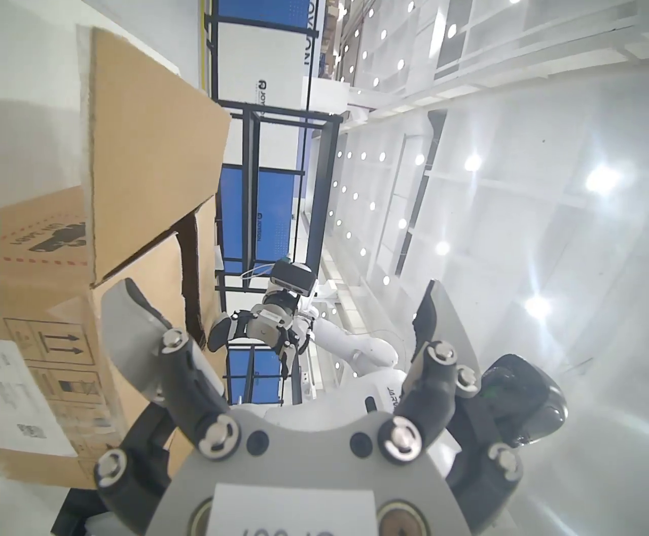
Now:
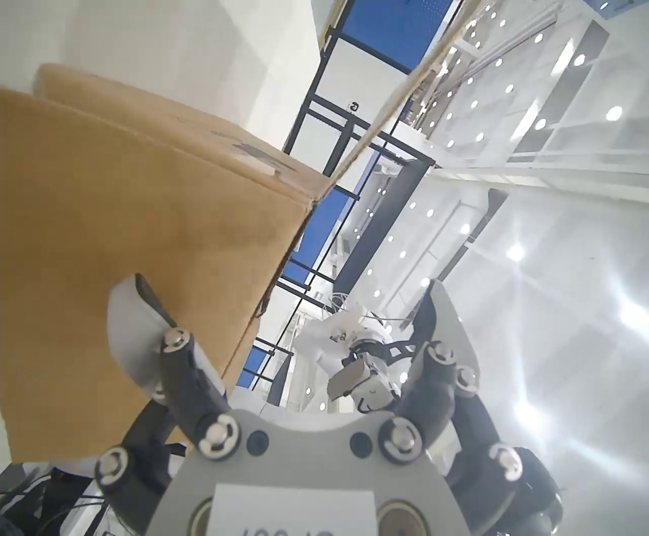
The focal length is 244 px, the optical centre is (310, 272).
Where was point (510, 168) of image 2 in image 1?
[439, 85]
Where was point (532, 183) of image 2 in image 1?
[463, 92]
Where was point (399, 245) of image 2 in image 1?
[366, 198]
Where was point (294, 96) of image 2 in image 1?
hidden
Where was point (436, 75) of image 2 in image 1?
[337, 20]
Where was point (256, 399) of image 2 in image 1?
[255, 408]
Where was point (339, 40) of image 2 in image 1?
[220, 24]
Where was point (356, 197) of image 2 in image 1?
[300, 172]
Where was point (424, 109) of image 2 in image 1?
[338, 58]
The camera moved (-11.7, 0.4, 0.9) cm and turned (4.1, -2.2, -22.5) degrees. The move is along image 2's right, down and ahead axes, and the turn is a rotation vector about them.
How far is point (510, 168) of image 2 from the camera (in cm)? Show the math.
Same point in image 1: (439, 85)
Lens distortion: too large to triangulate
Depth ≈ 410.2 cm
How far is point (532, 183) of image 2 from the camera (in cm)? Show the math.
Same point in image 1: (463, 92)
Lens distortion: too large to triangulate
Depth ≈ 415.0 cm
